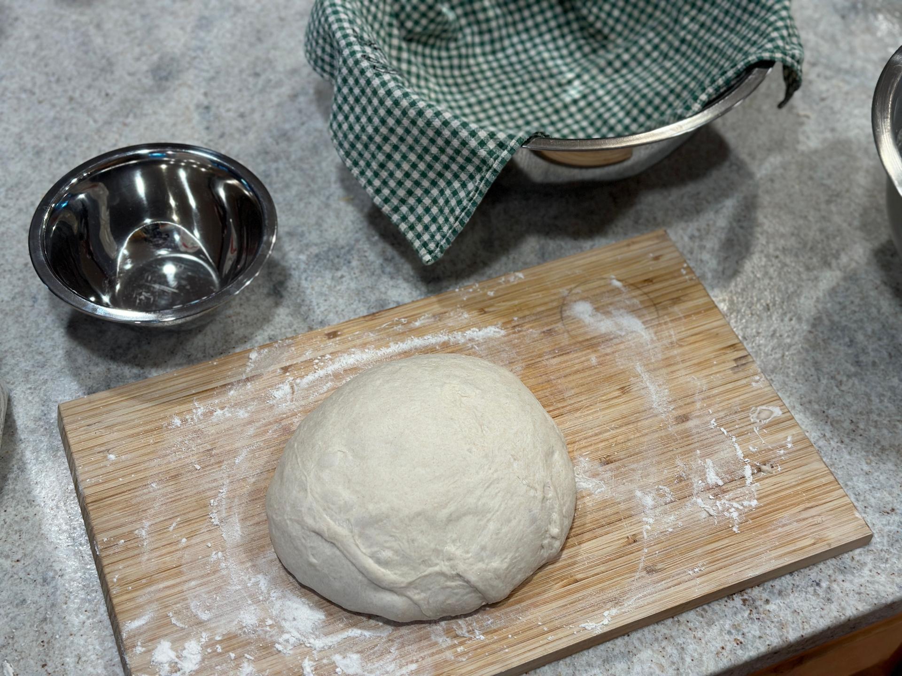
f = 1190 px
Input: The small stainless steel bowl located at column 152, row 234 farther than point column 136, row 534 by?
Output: 111 mm, approximately.
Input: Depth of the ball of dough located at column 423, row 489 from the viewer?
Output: The camera is 639 mm from the ball of dough located at column 423, row 489.
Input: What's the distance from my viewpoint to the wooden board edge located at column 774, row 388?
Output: It's 747 mm away.
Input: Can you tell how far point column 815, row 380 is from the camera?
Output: The camera is 760 mm from point column 815, row 380.
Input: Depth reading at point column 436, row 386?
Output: Its depth is about 675 mm.
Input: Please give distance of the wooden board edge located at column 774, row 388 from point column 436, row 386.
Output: That's roughly 223 mm.
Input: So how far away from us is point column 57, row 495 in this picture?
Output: Around 707 mm.
